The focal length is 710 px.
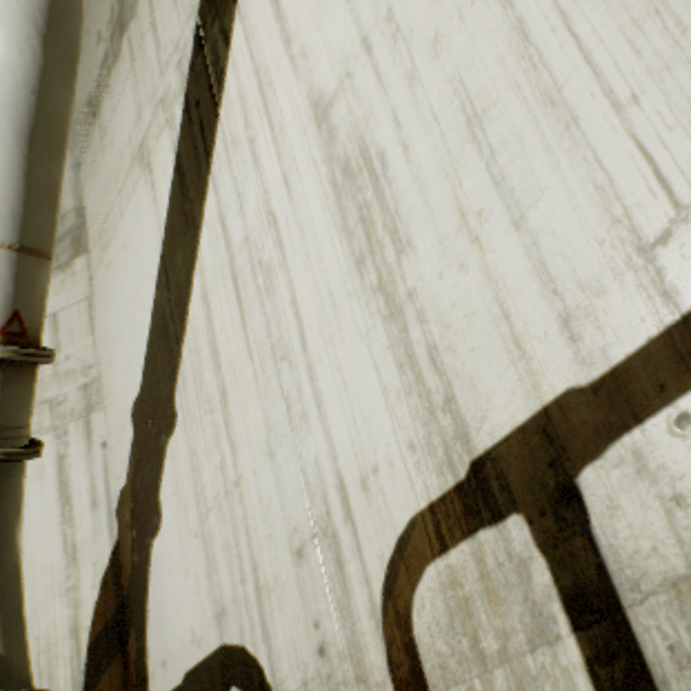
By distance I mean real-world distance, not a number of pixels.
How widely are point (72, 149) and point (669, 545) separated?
270 inches

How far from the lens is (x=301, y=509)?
10.2ft

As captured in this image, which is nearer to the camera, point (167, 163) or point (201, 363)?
point (201, 363)

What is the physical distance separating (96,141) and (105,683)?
453cm

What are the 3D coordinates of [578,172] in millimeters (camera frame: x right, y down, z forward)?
(703, -505, 2127)

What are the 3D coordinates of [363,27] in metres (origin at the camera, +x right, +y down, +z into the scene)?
(0.10, -1.35, 3.28)

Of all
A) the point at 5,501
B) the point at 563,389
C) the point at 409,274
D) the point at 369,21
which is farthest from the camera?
the point at 5,501

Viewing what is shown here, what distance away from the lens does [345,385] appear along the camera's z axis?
2.97 m

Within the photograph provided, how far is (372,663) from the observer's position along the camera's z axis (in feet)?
8.33

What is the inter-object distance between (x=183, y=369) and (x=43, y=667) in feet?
7.35

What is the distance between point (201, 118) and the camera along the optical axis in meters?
4.74

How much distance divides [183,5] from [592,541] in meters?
4.76

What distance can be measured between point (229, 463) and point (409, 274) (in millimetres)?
1588

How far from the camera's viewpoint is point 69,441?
219 inches

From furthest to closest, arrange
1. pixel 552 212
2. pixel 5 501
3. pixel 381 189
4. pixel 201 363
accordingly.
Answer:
1. pixel 201 363
2. pixel 5 501
3. pixel 381 189
4. pixel 552 212

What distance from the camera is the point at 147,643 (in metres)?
4.31

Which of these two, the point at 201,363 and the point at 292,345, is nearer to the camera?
the point at 292,345

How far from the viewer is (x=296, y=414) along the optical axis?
3.26 metres

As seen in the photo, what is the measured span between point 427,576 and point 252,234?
86.1 inches

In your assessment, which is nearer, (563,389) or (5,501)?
(563,389)

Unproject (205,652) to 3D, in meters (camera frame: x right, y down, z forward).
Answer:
(-0.72, 1.62, 3.67)

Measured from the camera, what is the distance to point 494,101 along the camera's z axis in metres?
2.49

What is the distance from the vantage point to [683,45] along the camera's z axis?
191 centimetres
